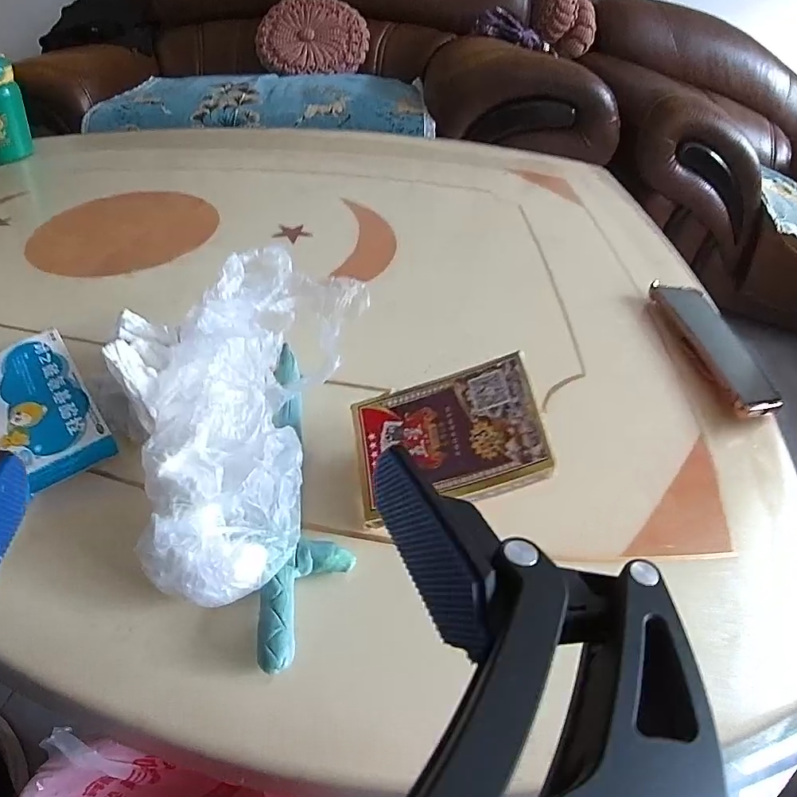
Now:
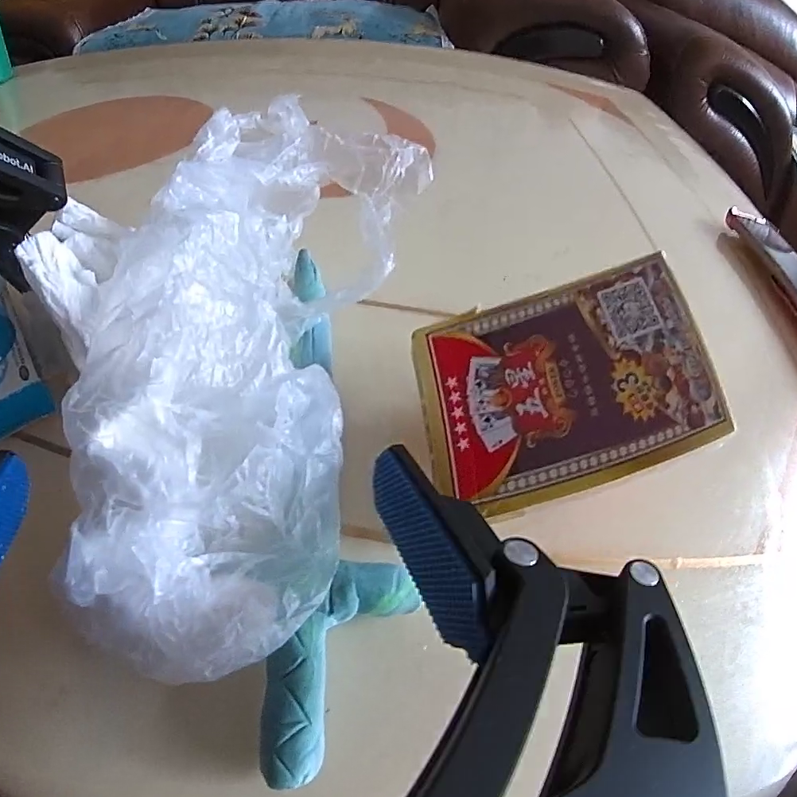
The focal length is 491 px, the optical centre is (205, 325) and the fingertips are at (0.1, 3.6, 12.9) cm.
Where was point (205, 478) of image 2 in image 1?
[226, 487]
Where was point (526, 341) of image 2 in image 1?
[419, 411]
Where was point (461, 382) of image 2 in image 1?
[377, 436]
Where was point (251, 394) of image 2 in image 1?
[250, 442]
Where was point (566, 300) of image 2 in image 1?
[448, 385]
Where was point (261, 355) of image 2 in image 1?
[256, 421]
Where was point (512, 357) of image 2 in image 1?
[409, 421]
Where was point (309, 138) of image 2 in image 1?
[289, 281]
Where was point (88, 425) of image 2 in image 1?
[160, 459]
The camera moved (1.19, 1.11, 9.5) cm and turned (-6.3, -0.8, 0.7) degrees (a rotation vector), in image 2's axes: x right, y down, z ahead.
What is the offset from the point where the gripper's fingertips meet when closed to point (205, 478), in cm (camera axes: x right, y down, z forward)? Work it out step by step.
Same point in image 1: (226, 487)
Lens distortion: too large to triangulate
Depth by eye ≈ 10.2 cm
Right of the camera = (x − centre x) × depth ÷ focal length = (205 − 205) × 10.2 ÷ 491 = 0.0 cm
Down from the camera = (y − centre y) × depth ÷ focal length = (478 − 325) × 10.2 ÷ 491 = 3.2 cm
From the fingertips = (right, down, depth) − fingertips = (0.0, 3.2, 10.2) − (0.1, 3.6, 12.9) = (-0.1, -0.4, -2.7) cm
Would the fingertips close on that exact spot? maybe
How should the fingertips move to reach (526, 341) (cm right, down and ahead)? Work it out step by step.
Same point in image 1: (419, 411)
Lens distortion: too large to triangulate
Depth by eye ≈ 11.6 cm
Right of the camera ≈ 9.0 cm
Down from the camera ≈ 0.5 cm
From the fingertips = (right, down, depth) − fingertips = (9.0, 0.5, 11.6) − (0.1, 3.6, 12.9) = (8.9, -3.1, -1.3) cm
Would the fingertips close on that exact spot? no
